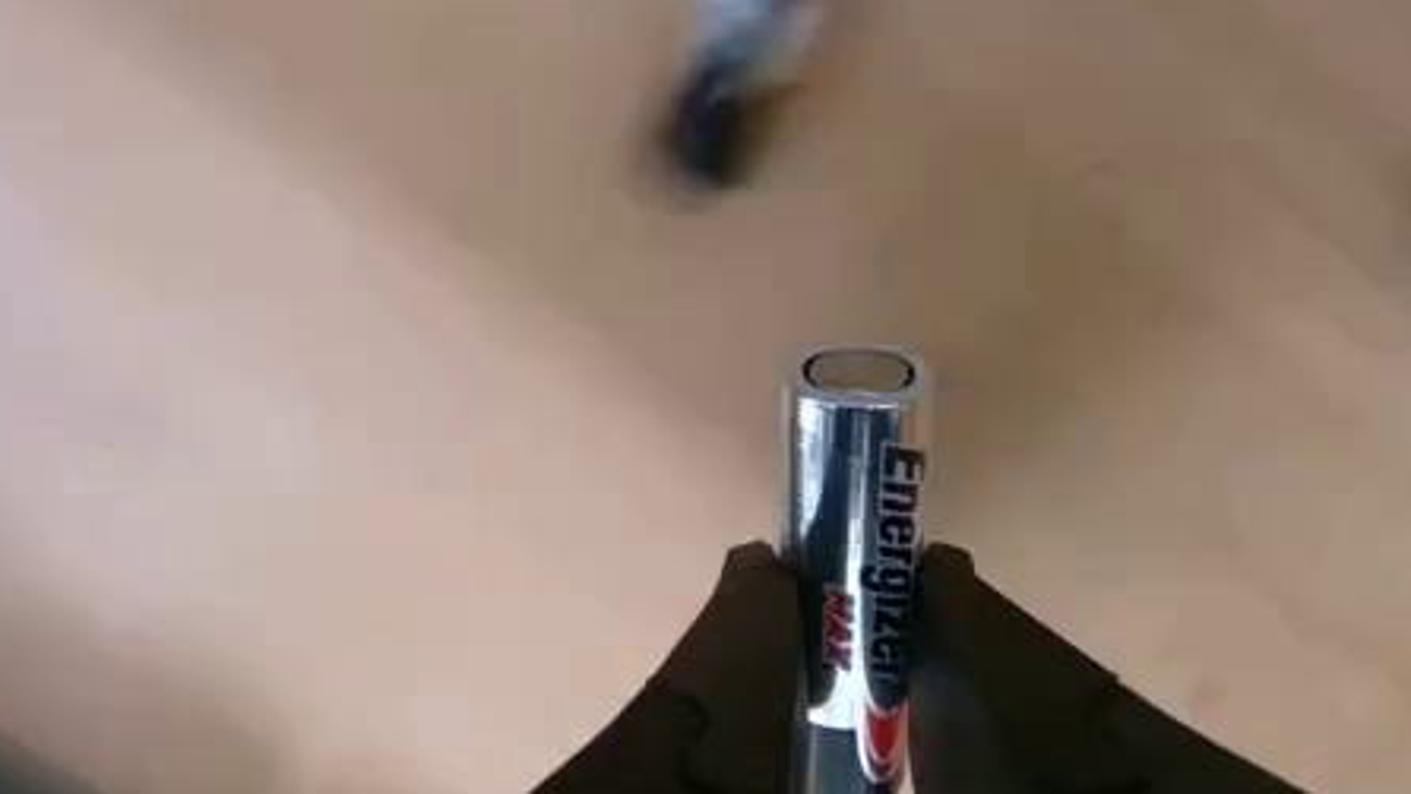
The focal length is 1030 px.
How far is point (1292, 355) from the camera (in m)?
0.099
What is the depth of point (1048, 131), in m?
0.093
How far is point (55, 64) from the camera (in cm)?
11.4
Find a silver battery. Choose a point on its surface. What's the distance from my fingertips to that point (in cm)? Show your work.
Where the fingertips would meet: pixel (875, 594), depth: about 11.0 cm
Silver battery: pixel (858, 570), depth: about 9.3 cm
Ahead = object depth - fingertip depth = 9.3 - 11.0 = -1.7 cm
Right of the fingertips: about -0.3 cm
Down from the fingertips: about -0.5 cm
Straight-line distance = sqrt(ahead^2 + right^2 + down^2) = sqrt((-1.7)^2 + (-0.3)^2 + (-0.5)^2) = 1.8 cm
